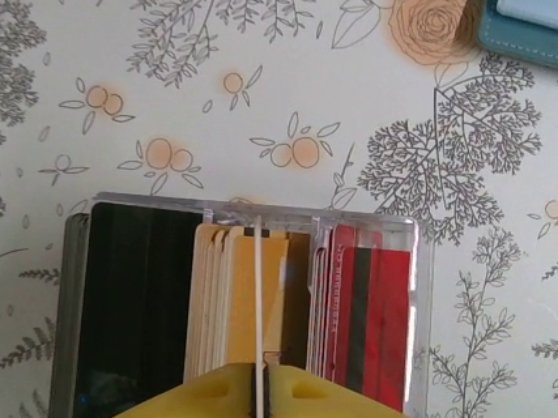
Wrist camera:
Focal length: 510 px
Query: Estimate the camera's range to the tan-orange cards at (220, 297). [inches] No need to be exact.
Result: It's about 6 in away.
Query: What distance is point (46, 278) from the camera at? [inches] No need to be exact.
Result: About 8 in from the camera.
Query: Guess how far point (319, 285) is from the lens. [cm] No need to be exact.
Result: Approximately 16 cm.
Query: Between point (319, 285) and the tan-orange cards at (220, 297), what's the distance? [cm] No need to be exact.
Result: roughly 3 cm
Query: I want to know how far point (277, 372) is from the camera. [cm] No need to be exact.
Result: Looks like 9 cm.
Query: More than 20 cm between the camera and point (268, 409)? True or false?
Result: false
